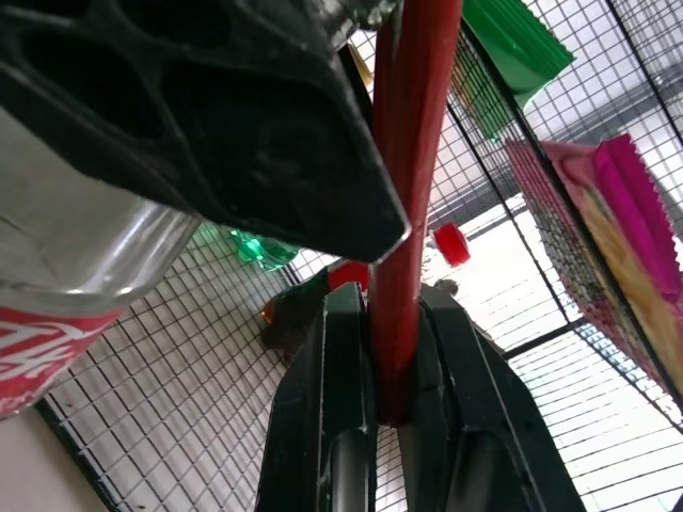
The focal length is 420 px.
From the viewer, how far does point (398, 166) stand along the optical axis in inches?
2.30

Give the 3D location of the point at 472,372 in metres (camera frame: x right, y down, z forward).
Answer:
(0.021, 0.018, 0.065)

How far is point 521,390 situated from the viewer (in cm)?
6.4

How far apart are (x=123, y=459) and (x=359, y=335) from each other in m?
0.154

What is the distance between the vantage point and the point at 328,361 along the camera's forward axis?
68 millimetres

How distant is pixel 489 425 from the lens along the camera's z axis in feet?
0.191

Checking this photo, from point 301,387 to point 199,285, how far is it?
236 mm

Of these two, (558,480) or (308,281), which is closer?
(558,480)

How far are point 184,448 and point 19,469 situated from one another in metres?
0.071

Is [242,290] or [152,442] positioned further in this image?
[242,290]

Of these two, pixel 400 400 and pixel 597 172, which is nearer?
pixel 400 400

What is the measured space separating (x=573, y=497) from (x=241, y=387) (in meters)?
0.238

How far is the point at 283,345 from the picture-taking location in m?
0.311

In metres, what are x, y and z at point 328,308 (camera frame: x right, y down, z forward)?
(-0.001, 0.010, 0.080)

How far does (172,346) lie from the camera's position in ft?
0.759

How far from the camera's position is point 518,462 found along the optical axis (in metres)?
0.055

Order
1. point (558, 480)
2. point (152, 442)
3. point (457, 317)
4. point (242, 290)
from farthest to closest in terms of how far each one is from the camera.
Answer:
1. point (242, 290)
2. point (152, 442)
3. point (457, 317)
4. point (558, 480)

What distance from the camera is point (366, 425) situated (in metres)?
0.059

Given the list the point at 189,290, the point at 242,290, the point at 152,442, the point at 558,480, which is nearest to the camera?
the point at 558,480

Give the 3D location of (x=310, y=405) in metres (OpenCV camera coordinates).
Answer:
(-0.004, 0.022, 0.062)

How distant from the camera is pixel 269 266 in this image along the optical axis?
38.8cm

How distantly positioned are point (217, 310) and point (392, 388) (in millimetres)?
237

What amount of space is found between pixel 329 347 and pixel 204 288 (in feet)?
0.774
